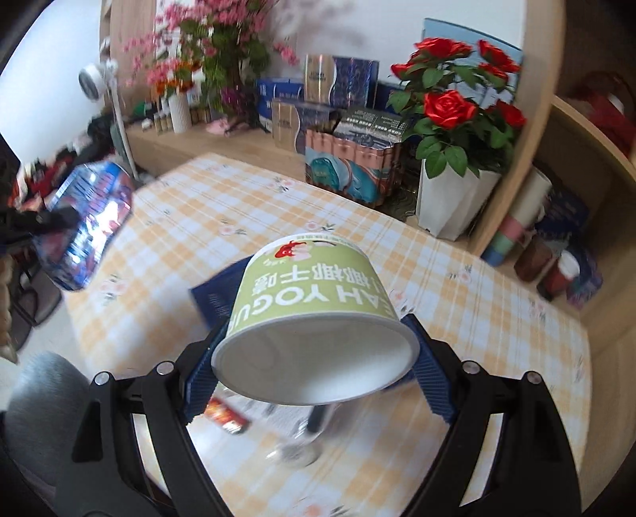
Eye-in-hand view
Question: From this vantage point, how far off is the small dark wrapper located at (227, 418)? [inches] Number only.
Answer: 8.2

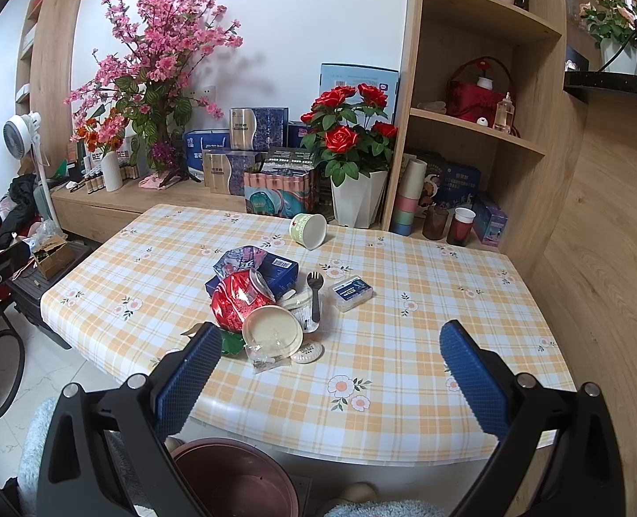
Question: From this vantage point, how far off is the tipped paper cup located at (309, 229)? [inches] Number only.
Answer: 25.0

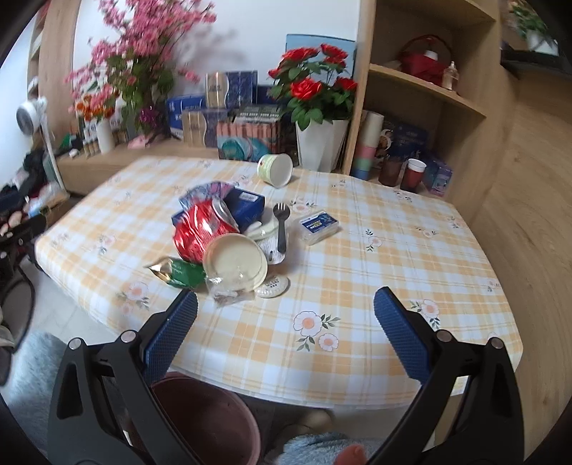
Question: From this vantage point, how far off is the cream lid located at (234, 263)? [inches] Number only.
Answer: 12.2

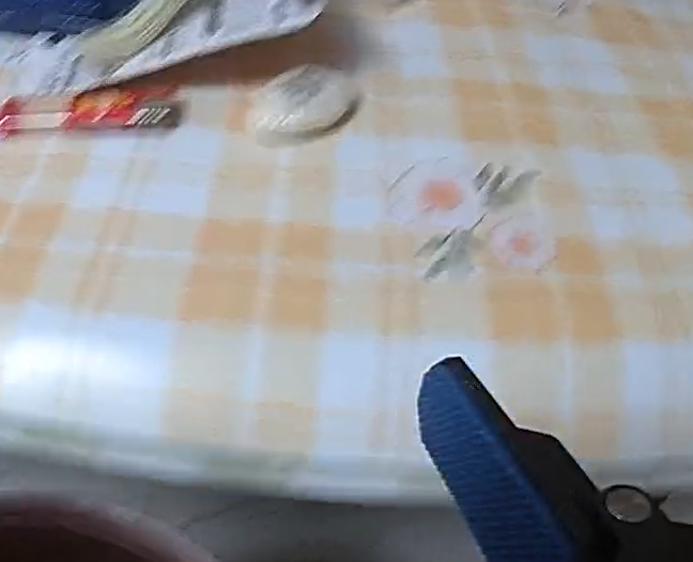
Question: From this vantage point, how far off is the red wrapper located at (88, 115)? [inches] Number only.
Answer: 10.6

